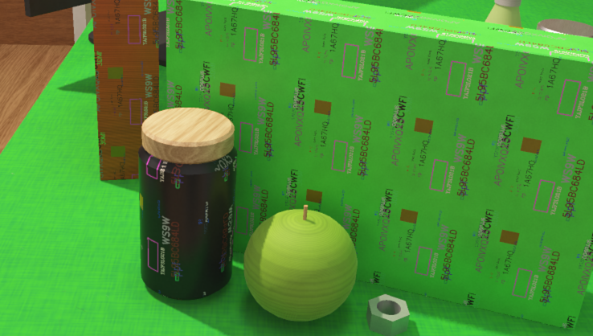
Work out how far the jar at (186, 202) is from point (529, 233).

roughly 22.6 cm

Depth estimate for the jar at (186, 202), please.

roughly 48.0 cm

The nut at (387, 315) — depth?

roughly 50.1 cm

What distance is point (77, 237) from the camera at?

roughly 58.1 cm

